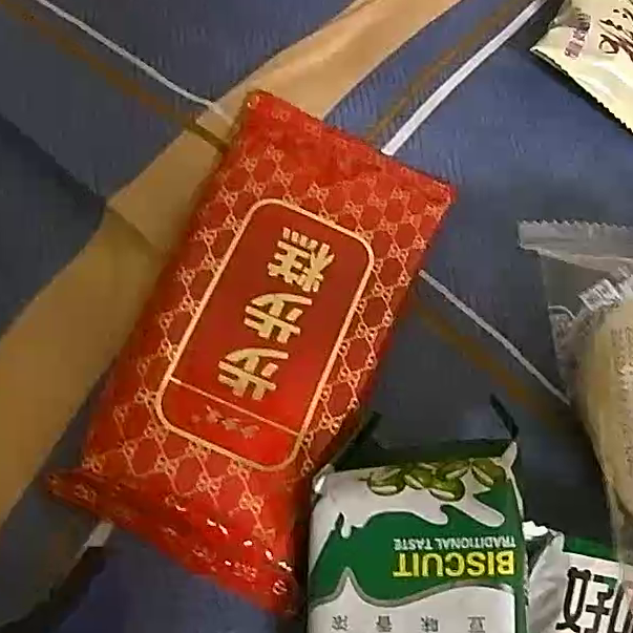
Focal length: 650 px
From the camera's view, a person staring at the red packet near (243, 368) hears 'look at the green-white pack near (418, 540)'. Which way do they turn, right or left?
right
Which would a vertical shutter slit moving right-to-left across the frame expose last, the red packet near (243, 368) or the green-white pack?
the red packet
